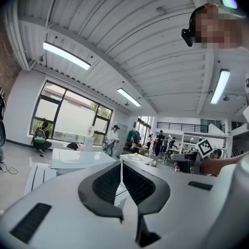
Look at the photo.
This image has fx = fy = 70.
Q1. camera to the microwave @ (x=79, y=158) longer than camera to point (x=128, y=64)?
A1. no

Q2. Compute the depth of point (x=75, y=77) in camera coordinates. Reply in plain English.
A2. The camera's distance to point (x=75, y=77) comes out to 2.16 m.

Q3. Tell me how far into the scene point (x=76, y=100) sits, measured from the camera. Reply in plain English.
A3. Along the camera's viewing axis, point (x=76, y=100) is 2.84 m out.

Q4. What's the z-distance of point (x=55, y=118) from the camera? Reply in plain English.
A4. The photo places point (x=55, y=118) at a depth of 2.23 m.

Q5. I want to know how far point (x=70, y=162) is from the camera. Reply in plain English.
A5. The camera is separated from point (x=70, y=162) by 0.32 m.

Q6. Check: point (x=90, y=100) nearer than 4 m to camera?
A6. yes

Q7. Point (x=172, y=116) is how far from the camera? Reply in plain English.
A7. Point (x=172, y=116) is at a depth of 3.21 m.

